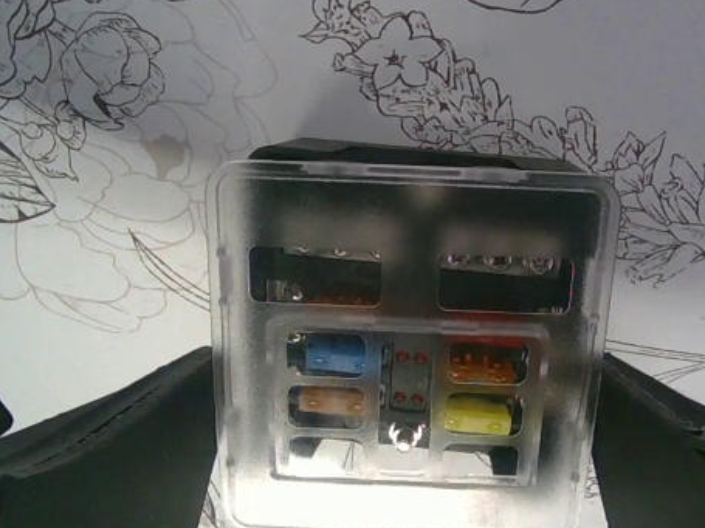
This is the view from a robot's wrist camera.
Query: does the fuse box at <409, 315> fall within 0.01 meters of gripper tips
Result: No.
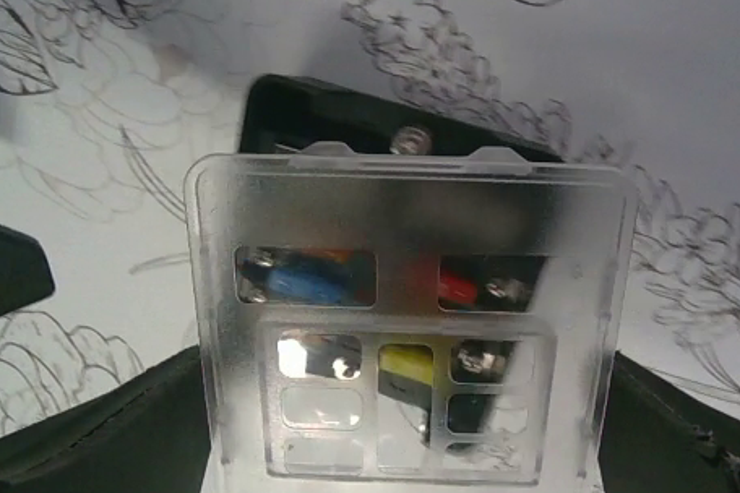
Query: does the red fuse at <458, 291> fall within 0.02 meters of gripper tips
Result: No.
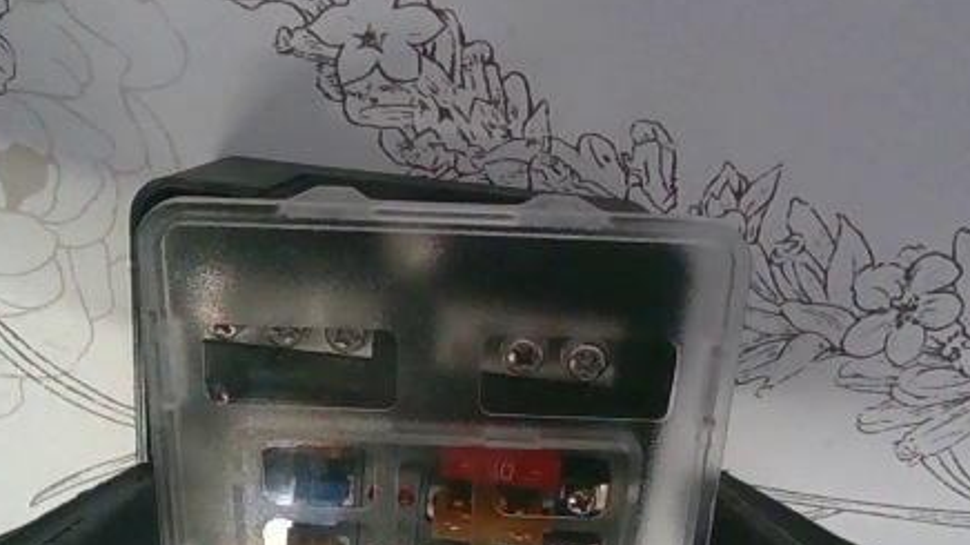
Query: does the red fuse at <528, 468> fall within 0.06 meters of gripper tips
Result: Yes.
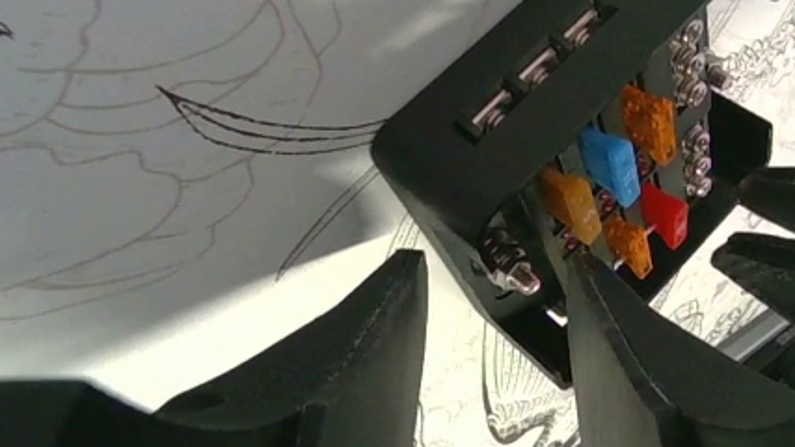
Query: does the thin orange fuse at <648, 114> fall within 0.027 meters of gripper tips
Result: No.
